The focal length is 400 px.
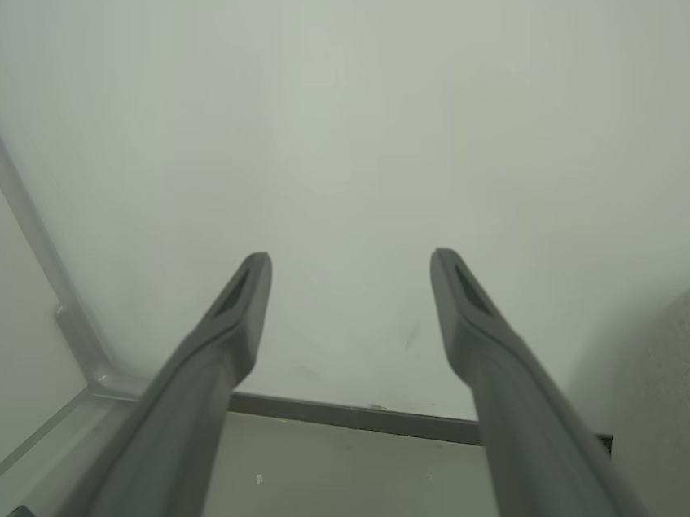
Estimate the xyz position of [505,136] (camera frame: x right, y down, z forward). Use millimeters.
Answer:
(154, -118, 389)

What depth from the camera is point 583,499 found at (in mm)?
54

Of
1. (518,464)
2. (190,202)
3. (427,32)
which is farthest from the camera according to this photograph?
(190,202)

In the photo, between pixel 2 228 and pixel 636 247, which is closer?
pixel 636 247

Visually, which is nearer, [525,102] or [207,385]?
[207,385]

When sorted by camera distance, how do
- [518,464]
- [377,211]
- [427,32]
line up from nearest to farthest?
[518,464] → [427,32] → [377,211]

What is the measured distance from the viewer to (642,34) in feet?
1.049

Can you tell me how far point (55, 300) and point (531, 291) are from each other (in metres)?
0.746

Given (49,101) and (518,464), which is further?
(49,101)

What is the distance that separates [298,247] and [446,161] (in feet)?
0.709

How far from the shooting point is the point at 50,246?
2.185ft

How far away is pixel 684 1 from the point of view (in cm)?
30.1

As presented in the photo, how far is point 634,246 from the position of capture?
40.5cm

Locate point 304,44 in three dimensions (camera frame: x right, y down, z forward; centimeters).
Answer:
(-4.1, -21.7, 40.1)

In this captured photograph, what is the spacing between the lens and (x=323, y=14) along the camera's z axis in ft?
1.253

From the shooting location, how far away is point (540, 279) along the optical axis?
1.482 feet

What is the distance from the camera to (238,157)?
19.23 inches

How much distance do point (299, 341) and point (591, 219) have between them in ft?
1.345

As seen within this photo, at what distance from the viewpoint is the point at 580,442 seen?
0.062 m

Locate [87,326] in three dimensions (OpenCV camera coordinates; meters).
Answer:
(-0.471, 0.124, 0.719)

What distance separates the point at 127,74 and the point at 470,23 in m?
0.398

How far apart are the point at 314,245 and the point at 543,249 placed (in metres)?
0.264

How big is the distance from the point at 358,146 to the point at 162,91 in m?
0.251
